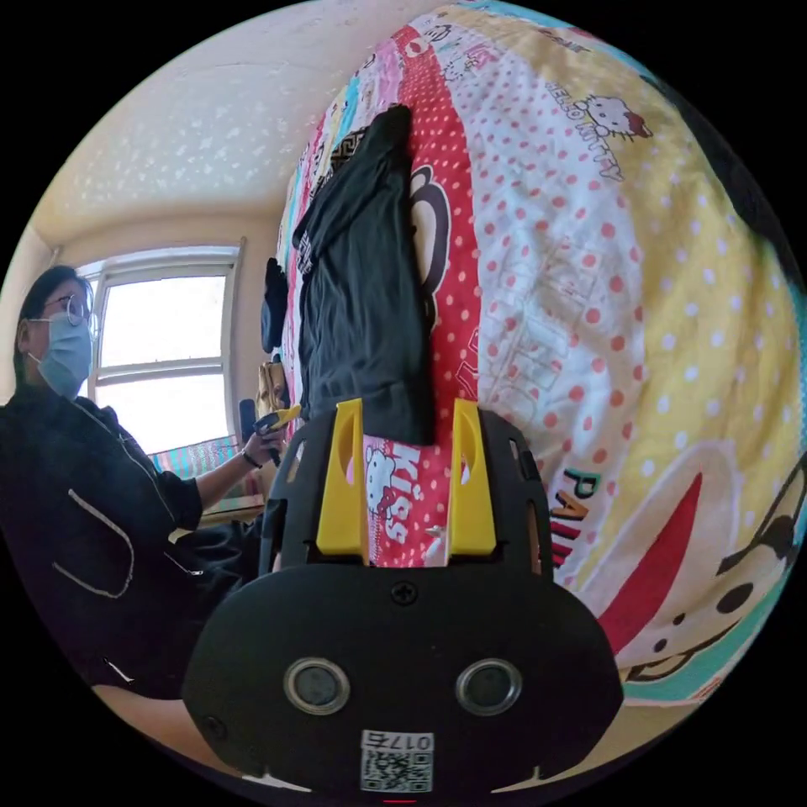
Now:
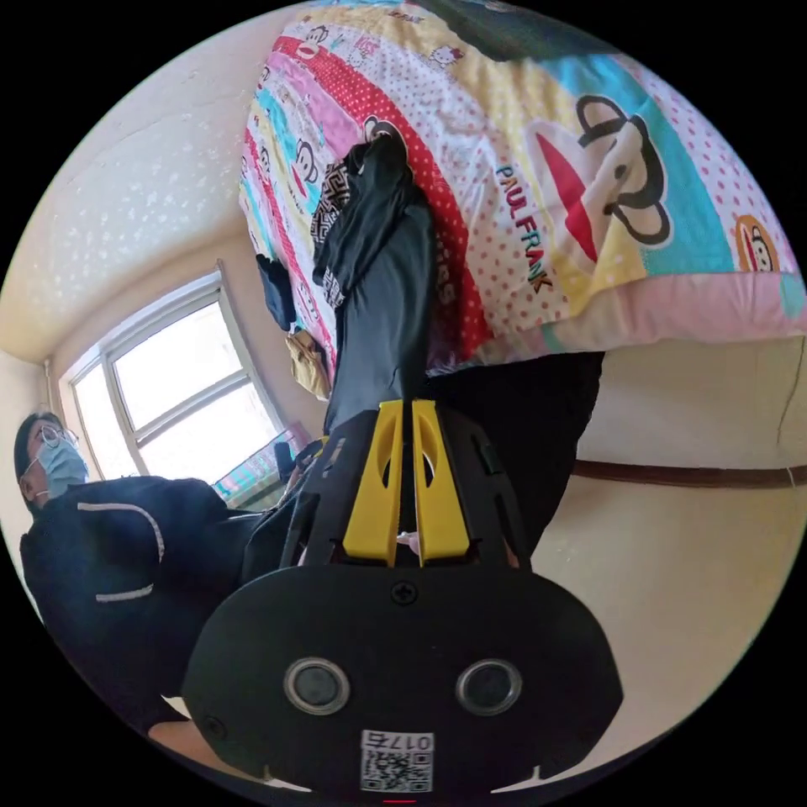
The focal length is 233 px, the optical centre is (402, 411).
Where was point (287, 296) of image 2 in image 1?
[279, 318]
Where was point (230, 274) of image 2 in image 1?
[247, 257]
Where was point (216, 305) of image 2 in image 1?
[223, 279]
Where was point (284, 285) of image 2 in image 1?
[280, 305]
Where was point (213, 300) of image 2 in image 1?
[222, 273]
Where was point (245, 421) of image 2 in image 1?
[204, 410]
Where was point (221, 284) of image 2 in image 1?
[236, 261]
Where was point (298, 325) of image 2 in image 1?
[278, 353]
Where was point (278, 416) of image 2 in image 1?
[233, 419]
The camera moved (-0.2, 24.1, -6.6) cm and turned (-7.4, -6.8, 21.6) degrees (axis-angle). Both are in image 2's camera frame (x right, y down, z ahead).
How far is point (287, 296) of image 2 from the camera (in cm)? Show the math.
In image 1: (279, 318)
Lens distortion: too large to triangulate
Depth ≈ 90.8 cm
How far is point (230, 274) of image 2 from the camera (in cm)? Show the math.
In image 1: (247, 257)
Lens distortion: too large to triangulate
Depth ≈ 133.3 cm
